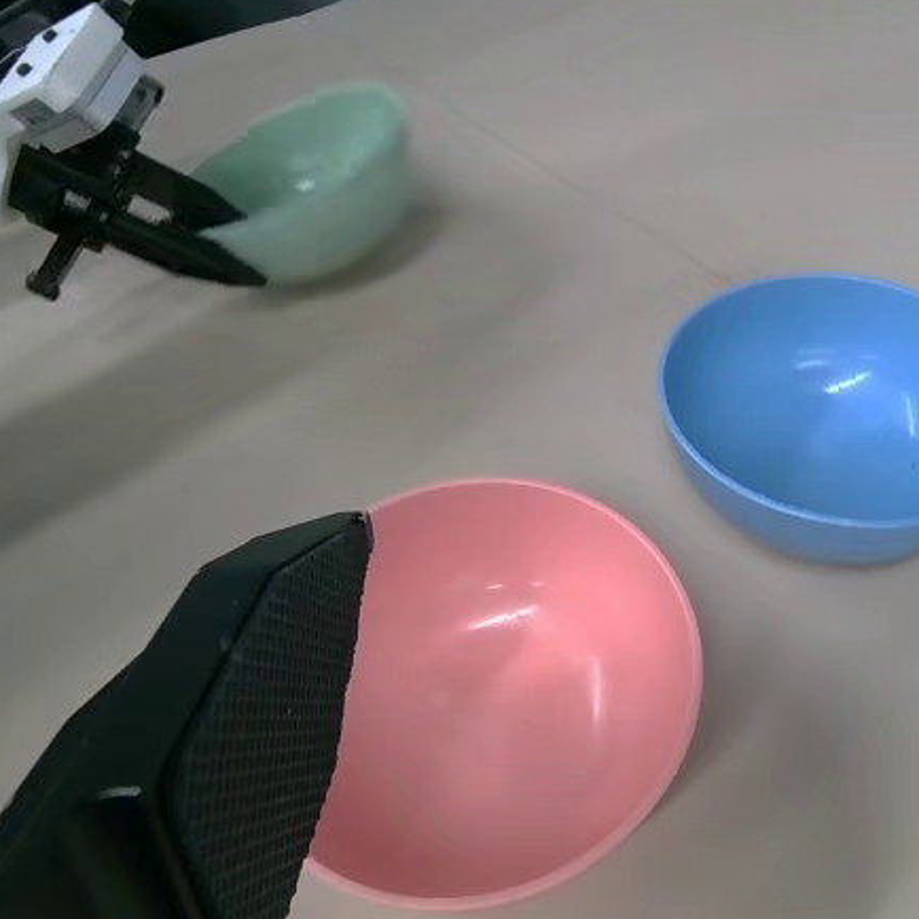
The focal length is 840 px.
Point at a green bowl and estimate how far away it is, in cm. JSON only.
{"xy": [344, 206], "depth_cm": 40.5}
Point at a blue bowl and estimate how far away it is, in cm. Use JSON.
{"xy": [837, 407], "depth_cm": 35.7}
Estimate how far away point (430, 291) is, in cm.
43.7
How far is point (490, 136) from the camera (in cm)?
54.6
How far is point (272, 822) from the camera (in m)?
0.070
